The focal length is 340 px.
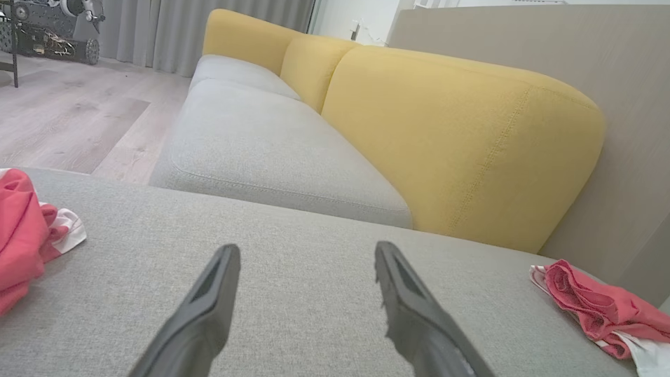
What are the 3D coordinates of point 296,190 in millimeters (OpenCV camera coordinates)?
(-77, 4, 674)

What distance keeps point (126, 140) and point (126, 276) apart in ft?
4.83

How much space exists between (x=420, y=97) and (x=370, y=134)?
0.25m

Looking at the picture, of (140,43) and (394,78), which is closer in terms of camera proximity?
(394,78)

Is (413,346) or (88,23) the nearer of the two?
(413,346)

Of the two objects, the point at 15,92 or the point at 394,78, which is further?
the point at 15,92

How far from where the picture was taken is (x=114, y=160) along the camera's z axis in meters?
1.27

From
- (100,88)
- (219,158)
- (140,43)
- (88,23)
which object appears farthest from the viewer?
(140,43)

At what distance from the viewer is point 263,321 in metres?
0.27

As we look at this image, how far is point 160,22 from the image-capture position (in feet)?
10.46

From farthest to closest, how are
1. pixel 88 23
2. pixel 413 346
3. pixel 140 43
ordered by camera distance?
pixel 140 43 > pixel 88 23 > pixel 413 346

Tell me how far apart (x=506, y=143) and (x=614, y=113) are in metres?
0.32

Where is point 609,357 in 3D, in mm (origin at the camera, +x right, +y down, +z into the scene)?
(311, 191, 385)

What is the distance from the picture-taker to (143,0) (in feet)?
10.10

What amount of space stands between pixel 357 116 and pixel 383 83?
16.6 cm

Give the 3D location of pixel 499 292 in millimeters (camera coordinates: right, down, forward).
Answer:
(208, 132, 439)

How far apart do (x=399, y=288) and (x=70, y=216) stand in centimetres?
32.0

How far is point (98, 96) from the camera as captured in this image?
1.97 metres

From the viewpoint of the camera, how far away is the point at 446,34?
1.47m

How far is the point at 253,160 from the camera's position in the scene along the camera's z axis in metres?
0.69

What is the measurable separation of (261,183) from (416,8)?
57.76 inches

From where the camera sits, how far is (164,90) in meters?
2.58

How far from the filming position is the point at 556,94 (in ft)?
2.35
